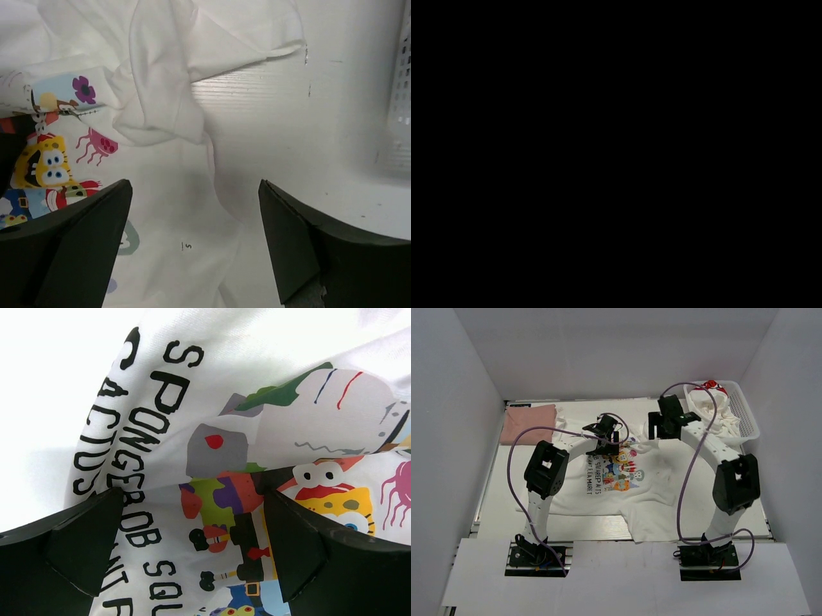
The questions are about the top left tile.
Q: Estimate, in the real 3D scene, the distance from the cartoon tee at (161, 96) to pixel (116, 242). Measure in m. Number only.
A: 0.161
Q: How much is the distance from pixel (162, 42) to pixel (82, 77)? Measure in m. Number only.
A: 0.084
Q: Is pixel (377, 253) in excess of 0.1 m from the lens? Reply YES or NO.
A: NO
